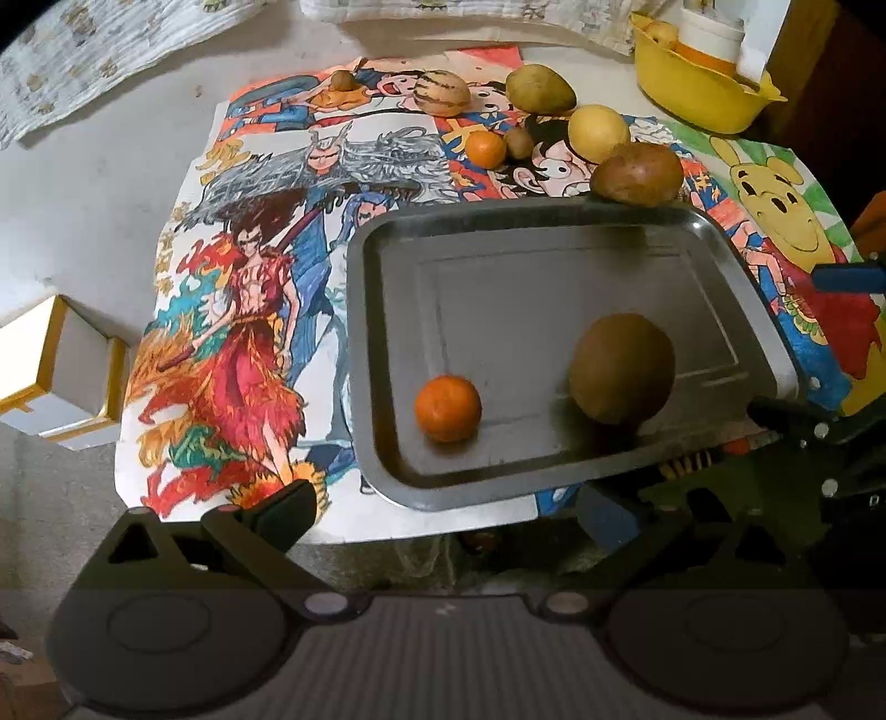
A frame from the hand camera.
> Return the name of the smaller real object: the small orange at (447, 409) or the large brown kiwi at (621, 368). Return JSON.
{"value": "small orange"}
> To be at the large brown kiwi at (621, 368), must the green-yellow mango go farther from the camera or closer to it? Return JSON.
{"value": "closer"}
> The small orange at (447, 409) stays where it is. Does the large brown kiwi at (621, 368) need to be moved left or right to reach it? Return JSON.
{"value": "left"}
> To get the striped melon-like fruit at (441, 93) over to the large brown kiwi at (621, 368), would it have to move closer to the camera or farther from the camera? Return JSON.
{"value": "closer"}
